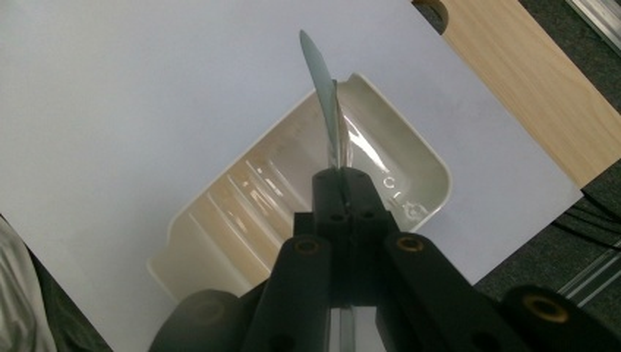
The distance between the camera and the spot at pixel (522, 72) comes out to 34.8 centimeters.
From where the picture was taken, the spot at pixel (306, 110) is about 32.6 centimeters away.
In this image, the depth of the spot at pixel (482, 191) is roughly 33.1 centimeters.
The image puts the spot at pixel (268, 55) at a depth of 34.0 centimeters.
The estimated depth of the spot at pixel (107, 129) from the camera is 36.0 centimeters.
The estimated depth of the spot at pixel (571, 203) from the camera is 32.6 centimeters.
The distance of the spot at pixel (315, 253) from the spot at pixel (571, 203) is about 36.9 centimeters.
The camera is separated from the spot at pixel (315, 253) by 7.2 centimeters.
